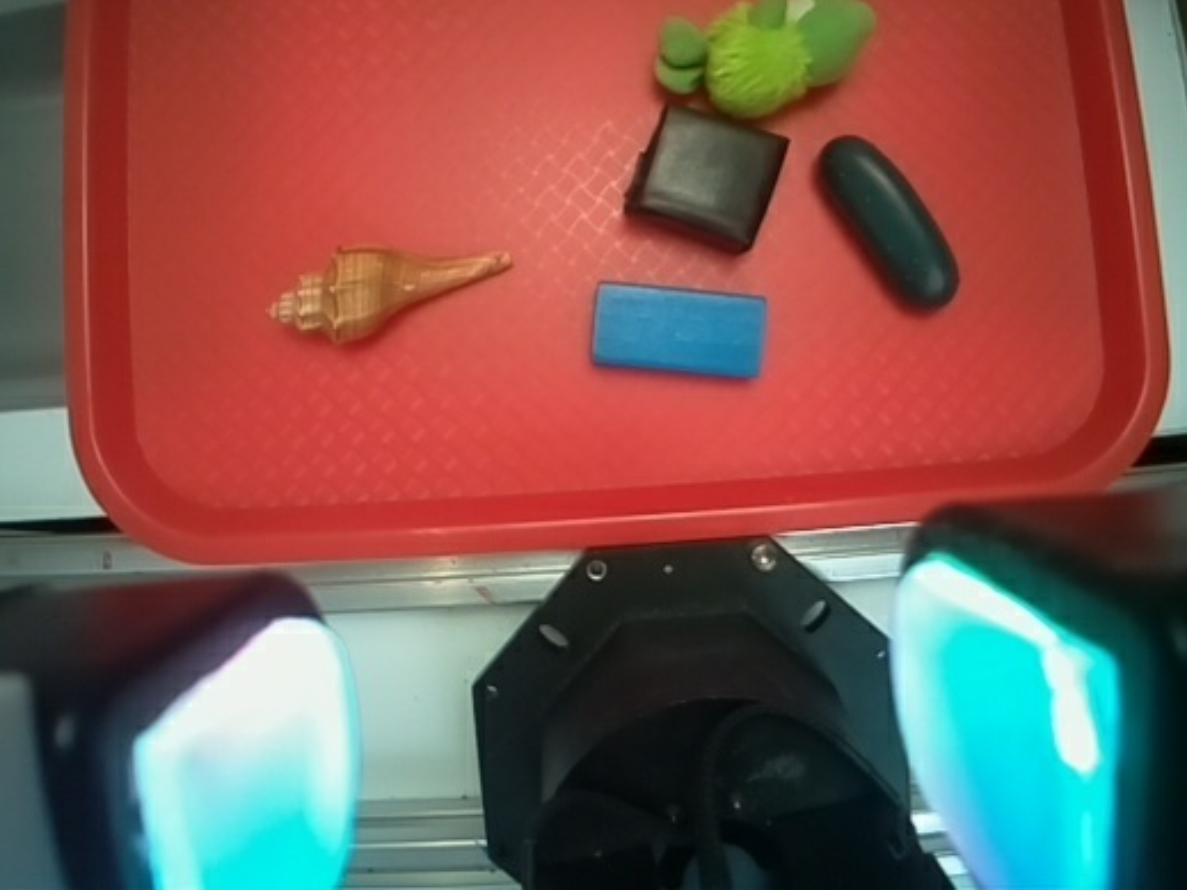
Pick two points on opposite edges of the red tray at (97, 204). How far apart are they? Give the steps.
Physical size ≈ 40.4 cm
Edges: (65, 178), (1146, 178)
Size in pixels = 1146 − 65 = 1081 px
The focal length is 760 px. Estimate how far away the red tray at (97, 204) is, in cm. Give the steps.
Depth = focal length × physical size / size in pixels = 760 × 40.4 / 1081 = 28.4 cm
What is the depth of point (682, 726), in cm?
19.7
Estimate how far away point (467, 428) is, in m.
0.279
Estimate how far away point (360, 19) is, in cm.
28.4
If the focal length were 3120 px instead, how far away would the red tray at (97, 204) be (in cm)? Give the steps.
Depth = focal length × physical size / size in pixels = 3120 × 40.4 / 1081 = 116.6 cm
